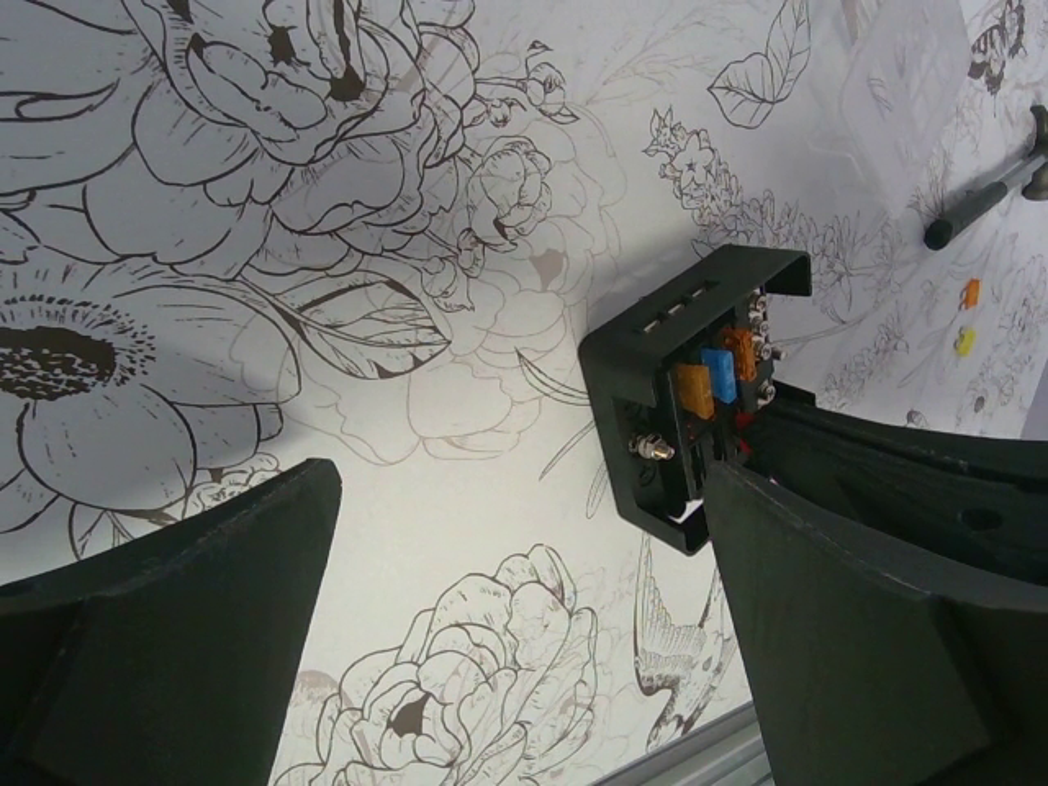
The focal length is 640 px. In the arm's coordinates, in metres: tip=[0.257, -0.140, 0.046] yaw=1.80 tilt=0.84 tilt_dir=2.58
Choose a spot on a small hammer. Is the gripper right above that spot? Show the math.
Small hammer: at (1012, 179)
Spot straight below the gripper: (409, 422)
Error right in the image ≈ 0.425 m
Error up in the image ≈ 0.065 m
Image right, in the arm's axes = (cos(yaw), sin(yaw)) = (cos(1.80), sin(1.80)) = (-0.227, 0.974)
Image up, in the arm's axes = (-sin(yaw), cos(yaw)) = (-0.974, -0.227)
Move = error right × image right + error up × image up = 0.425 × (-0.227, 0.974) + 0.065 × (-0.974, -0.227) = (-0.160, 0.399) m
Goal = tip + move = (0.257, -0.140) + (-0.160, 0.399) = (0.097, 0.259) m
Length of the move = √((-0.160)² + 0.399²) = 0.430 m
Lined up (within 0.02 m)? 0.430 ≥ 0.02, so no
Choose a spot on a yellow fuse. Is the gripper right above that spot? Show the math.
Yellow fuse: at (693, 377)
Spot straight below the gripper: (409, 422)
Error right in the image ≈ 0.086 m
Error up in the image ≈ 0.004 m
Image right, in the arm's axes = (cos(yaw), sin(yaw)) = (cos(1.80), sin(1.80)) = (-0.227, 0.974)
Image up, in the arm's axes = (-sin(yaw), cos(yaw)) = (-0.974, -0.227)
Move = error right × image right + error up × image up = 0.086 × (-0.227, 0.974) + 0.004 × (-0.974, -0.227) = (-0.023, 0.083) m
Goal = tip + move = (0.257, -0.140) + (-0.023, 0.083) = (0.234, -0.057) m
Length of the move = √((-0.023)² + 0.083²) = 0.086 m
Lined up (within 0.02 m)? 0.086 ≥ 0.02, so no
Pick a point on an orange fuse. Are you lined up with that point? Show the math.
Orange fuse: at (737, 339)
Spot straight below the gripper: (409, 422)
Error right in the image ≈ 0.108 m
Error up in the image ≈ 0.014 m
Image right, in the arm's axes = (cos(yaw), sin(yaw)) = (cos(1.80), sin(1.80)) = (-0.227, 0.974)
Image up, in the arm's axes = (-sin(yaw), cos(yaw)) = (-0.974, -0.227)
Move = error right × image right + error up × image up = 0.108 × (-0.227, 0.974) + 0.014 × (-0.974, -0.227) = (-0.038, 0.102) m
Goal = tip + move = (0.257, -0.140) + (-0.038, 0.102) = (0.219, -0.038) m
Length of the move = √((-0.038)² + 0.102²) = 0.109 m
Lined up (within 0.02 m)? 0.109 ≥ 0.02, so no
